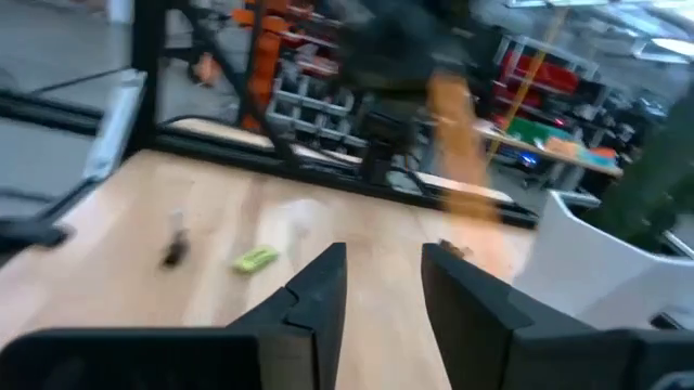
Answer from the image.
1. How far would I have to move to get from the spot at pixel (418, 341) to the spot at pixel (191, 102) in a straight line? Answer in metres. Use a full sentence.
The straight-line distance between the spot at pixel (418, 341) and the spot at pixel (191, 102) is 3.474 m.
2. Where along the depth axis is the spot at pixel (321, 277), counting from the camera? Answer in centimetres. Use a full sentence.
The estimated depth of the spot at pixel (321, 277) from the camera is 7.9 cm.
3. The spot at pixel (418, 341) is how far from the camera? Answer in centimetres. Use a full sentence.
The spot at pixel (418, 341) is at a depth of 32.5 cm.
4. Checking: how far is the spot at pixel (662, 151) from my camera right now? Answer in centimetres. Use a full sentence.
From the viewpoint of this photo, the spot at pixel (662, 151) is 31.7 cm away.
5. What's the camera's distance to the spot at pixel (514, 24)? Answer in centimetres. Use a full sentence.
The range from the camera to the spot at pixel (514, 24) is 483.5 cm.
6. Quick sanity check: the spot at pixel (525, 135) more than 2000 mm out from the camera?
Yes
